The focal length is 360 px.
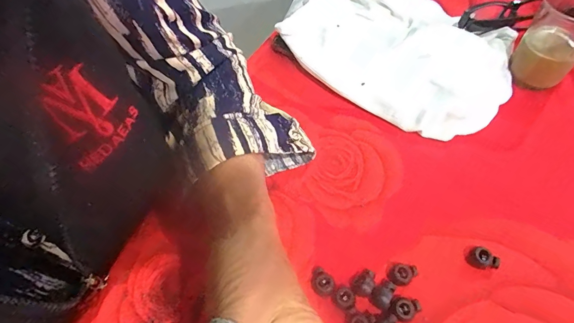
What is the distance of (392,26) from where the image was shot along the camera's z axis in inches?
15.05

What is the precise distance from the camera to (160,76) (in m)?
0.293

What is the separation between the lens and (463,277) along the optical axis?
257 millimetres

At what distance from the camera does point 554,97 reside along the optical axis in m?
0.337

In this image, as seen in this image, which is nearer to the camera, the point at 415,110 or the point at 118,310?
the point at 118,310

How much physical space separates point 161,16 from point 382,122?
0.205 m

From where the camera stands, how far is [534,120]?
0.323m

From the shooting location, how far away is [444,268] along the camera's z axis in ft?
0.860

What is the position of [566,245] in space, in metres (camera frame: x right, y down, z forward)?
(0.207, 0.062, 0.267)

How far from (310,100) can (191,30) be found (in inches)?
5.09

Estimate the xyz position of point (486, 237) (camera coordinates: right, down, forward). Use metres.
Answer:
(0.151, 0.057, 0.272)

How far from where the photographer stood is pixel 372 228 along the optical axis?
28.3 cm

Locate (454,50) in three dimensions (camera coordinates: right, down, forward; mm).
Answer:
(153, -101, 328)

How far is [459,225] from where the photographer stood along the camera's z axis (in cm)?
27.7

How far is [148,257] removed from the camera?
272mm

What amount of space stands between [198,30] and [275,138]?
108 millimetres

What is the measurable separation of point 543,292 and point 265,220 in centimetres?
20.0

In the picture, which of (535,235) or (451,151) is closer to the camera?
(535,235)

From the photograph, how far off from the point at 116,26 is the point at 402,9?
290mm

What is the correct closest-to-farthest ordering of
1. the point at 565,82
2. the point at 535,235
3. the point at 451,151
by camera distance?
the point at 535,235
the point at 451,151
the point at 565,82

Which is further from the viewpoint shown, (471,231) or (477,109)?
(477,109)

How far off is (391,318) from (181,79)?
0.239 metres

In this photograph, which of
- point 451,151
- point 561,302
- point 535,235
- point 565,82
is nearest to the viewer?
point 561,302
